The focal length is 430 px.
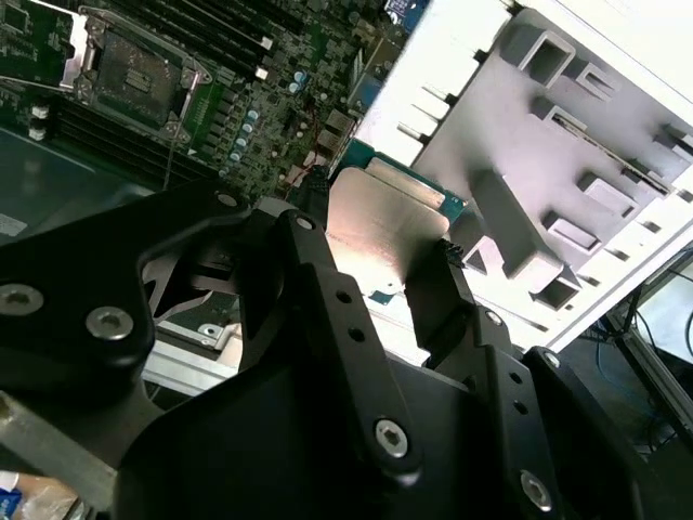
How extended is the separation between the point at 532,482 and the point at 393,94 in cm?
17.2

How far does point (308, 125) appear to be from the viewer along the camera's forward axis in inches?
13.87

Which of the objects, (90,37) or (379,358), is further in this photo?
(90,37)

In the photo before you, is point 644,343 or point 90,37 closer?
point 90,37

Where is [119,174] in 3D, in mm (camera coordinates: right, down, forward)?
(-203, -75, 385)

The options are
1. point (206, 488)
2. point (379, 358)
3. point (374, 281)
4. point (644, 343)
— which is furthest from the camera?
point (644, 343)

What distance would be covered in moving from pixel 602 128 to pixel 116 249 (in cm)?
40.8

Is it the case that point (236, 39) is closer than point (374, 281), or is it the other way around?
point (374, 281)

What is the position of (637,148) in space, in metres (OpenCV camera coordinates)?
(0.259, -0.097, 0.377)

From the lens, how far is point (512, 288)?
476mm

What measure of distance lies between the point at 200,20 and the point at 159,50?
41mm

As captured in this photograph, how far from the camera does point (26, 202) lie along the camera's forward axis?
1.021ft

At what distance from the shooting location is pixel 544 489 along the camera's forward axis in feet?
0.223

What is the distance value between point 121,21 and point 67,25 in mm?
43

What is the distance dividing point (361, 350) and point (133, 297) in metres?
0.039

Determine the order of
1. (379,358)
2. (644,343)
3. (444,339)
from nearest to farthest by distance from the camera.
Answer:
(379,358) → (444,339) → (644,343)

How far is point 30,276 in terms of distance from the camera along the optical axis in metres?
0.064

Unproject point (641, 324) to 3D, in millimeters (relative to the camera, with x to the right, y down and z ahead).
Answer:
(983, 220, 1407)

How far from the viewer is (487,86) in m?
0.352

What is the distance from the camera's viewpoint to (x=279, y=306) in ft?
0.309

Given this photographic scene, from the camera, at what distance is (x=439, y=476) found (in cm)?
6.7

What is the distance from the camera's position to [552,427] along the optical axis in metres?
0.099

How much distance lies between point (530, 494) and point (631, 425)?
235.9 cm
